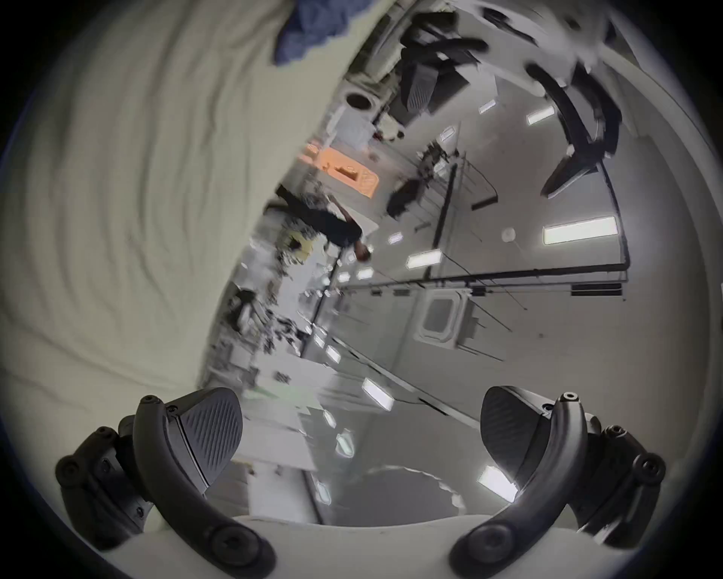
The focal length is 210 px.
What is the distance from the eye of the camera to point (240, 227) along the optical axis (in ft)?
2.424
